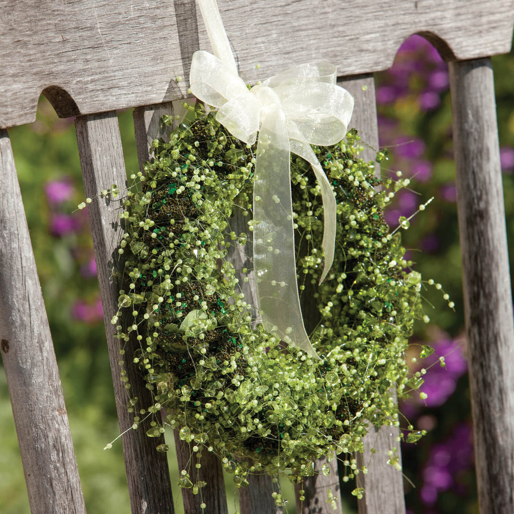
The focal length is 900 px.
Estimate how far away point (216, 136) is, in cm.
64.9
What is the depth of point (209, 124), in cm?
64.4
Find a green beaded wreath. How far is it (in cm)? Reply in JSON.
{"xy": [220, 323], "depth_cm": 63.2}
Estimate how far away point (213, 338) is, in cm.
63.0
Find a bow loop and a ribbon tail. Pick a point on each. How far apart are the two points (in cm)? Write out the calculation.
Bow loop: at (214, 80), depth ≈ 62.9 cm
Ribbon tail: at (276, 236), depth ≈ 64.5 cm
Gap across the image ≈ 11.7 cm
Depth gap = 64.5 - 62.9 = 1.6 cm
Distance = √(gap across the image² + depth gap²) = √(11.7² + 1.6²) = 11.8 cm
